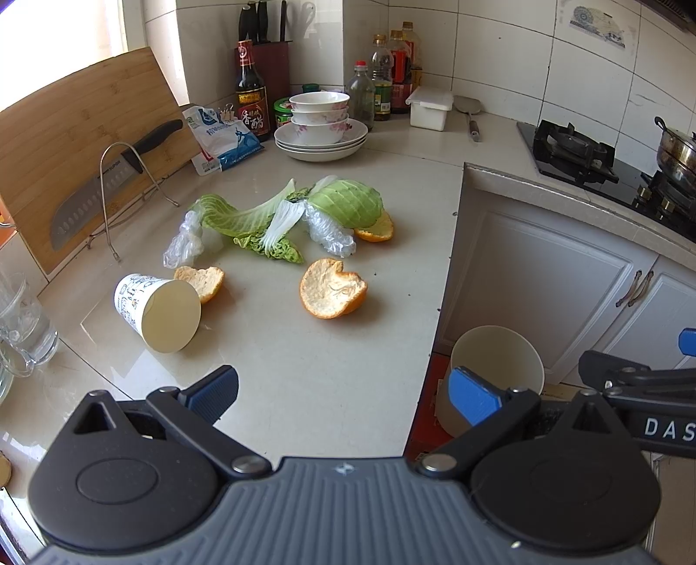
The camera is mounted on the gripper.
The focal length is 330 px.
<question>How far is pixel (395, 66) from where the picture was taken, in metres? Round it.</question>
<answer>That's 0.71m.</answer>
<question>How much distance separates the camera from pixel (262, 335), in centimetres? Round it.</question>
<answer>31cm from the camera.</answer>
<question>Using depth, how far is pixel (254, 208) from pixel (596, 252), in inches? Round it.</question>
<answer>~31in</answer>
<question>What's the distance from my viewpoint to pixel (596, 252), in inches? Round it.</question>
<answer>Roughly 25in.</answer>
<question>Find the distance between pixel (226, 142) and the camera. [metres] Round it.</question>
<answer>Around 0.56m.</answer>
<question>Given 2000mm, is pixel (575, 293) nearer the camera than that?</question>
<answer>Yep.</answer>
